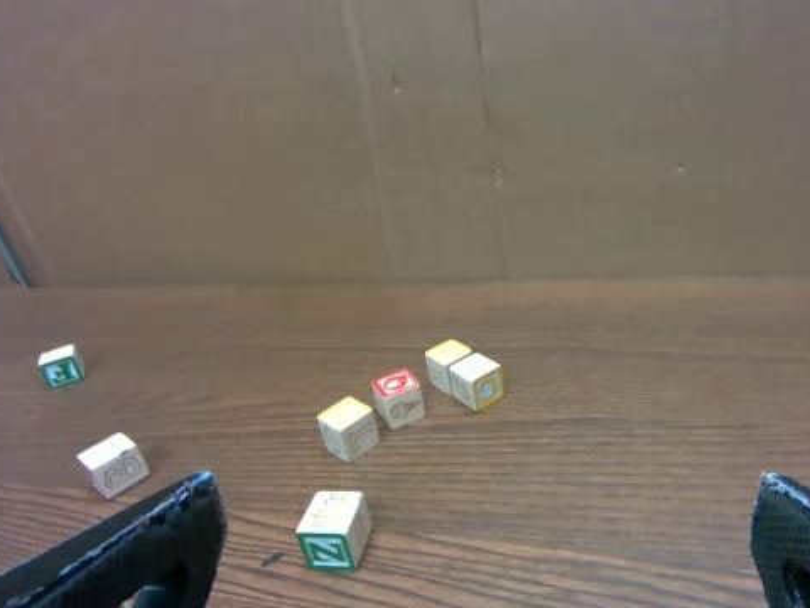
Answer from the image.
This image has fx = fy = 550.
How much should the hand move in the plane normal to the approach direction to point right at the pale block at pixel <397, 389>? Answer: Left: 6.9 cm, down: 16.3 cm
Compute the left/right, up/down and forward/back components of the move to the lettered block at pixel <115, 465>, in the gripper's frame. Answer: Left: 26.4 cm, down: 19.5 cm, forward: 22.9 cm
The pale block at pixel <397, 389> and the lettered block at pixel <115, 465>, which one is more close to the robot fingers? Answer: The pale block
